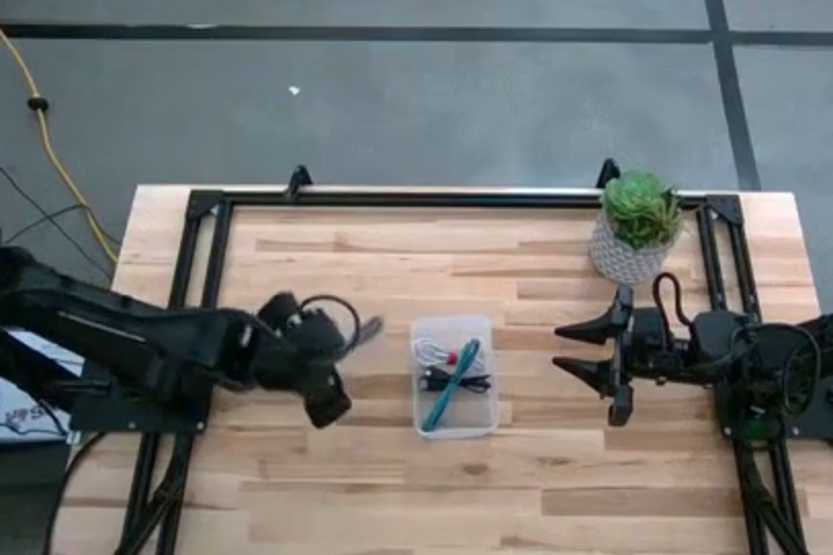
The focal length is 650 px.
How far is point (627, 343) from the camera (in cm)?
84.8
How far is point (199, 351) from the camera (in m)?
0.71
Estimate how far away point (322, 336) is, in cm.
83.2
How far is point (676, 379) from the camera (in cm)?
81.0
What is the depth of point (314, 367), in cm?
74.7
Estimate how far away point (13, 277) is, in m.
0.72
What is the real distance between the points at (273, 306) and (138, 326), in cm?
21.1
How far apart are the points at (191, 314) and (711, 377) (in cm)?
61.7
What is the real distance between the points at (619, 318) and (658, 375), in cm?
8.6
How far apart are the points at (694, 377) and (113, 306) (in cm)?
67.6
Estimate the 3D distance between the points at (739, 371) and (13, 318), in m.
0.82
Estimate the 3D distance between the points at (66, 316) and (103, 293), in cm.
4.4
